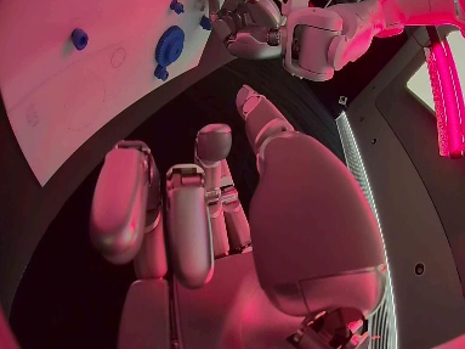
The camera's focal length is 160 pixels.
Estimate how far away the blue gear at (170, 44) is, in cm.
22.2
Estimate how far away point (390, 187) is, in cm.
137.7
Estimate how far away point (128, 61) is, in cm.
16.8
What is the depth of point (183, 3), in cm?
19.9
